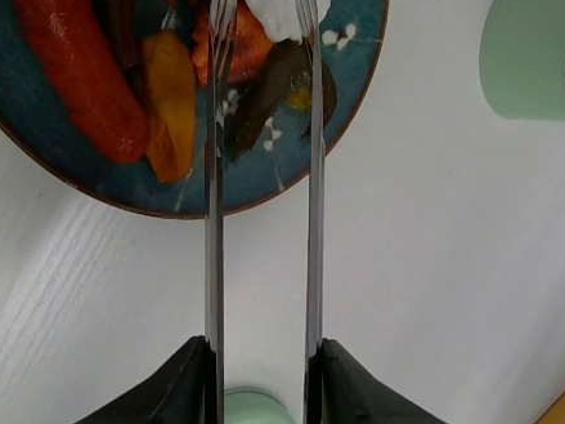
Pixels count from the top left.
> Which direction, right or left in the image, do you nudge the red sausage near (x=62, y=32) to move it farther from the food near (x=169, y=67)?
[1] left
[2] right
1
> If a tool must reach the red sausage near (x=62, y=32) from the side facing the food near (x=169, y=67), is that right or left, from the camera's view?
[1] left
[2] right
2
